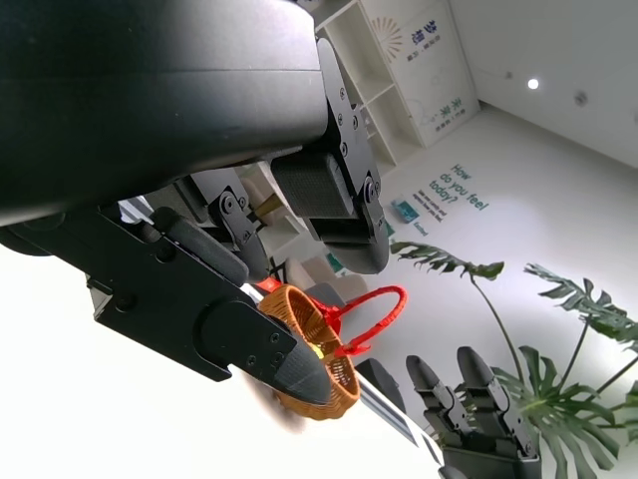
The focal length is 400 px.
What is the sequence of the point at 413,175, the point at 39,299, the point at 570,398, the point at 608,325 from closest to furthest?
the point at 39,299 → the point at 570,398 → the point at 608,325 → the point at 413,175

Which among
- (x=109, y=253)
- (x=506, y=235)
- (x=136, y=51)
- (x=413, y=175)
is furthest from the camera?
(x=413, y=175)

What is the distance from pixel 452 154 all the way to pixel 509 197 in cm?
83.9

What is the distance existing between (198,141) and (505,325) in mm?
2980

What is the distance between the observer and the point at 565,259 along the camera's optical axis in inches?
108.27

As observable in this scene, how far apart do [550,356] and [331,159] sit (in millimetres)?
2829

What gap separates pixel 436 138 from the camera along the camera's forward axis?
418.0 cm

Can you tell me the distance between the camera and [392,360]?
2.942 m

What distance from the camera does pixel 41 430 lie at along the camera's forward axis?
237 mm

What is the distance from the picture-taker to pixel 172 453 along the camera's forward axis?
1.031 ft

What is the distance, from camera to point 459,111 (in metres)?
4.075

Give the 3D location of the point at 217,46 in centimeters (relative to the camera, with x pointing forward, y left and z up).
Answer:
(6.8, 1.8, 3.3)

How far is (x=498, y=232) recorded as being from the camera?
3136 millimetres

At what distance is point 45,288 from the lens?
12.20 inches

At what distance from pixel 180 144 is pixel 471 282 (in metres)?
3.148

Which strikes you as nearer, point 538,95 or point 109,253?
point 109,253

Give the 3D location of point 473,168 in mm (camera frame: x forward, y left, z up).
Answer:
(3644, -1374, 660)

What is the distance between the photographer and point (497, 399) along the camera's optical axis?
341mm

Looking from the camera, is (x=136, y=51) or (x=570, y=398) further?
(x=570, y=398)

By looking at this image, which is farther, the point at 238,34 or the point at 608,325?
the point at 608,325

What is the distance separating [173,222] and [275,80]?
4.1 cm

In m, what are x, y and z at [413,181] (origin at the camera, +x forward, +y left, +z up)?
(3.936, -0.884, 0.582)

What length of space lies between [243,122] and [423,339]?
3.039 m
